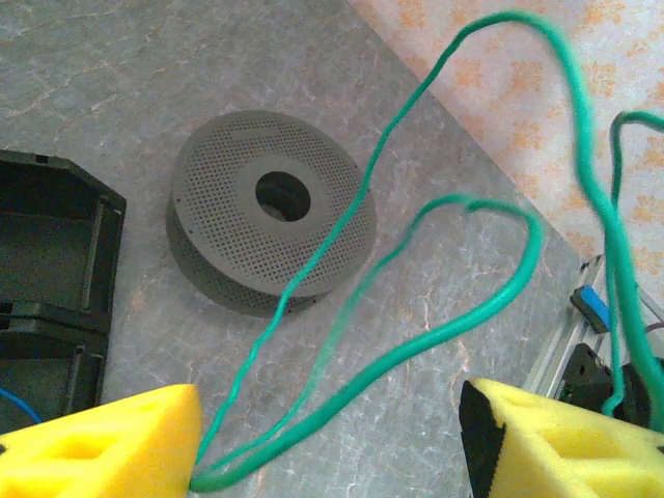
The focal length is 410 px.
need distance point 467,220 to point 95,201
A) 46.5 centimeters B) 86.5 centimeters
A

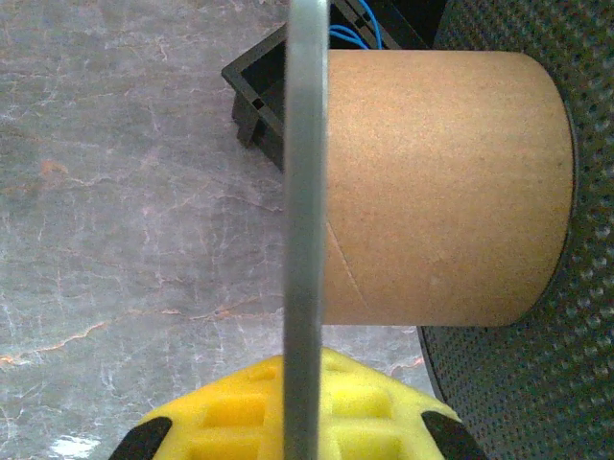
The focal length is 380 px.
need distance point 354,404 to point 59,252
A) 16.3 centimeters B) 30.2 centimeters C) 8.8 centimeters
B

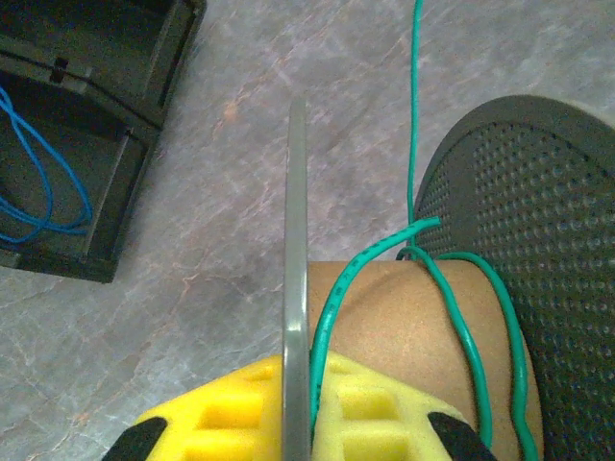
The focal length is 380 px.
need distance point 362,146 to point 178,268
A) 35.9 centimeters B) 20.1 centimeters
B

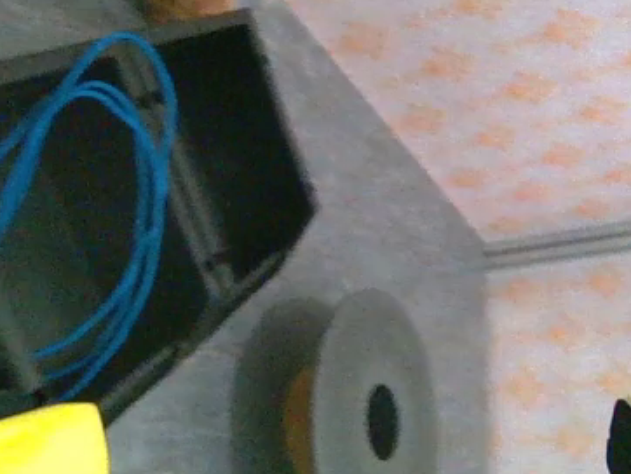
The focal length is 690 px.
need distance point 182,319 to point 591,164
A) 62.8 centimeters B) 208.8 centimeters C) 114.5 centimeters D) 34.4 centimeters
A

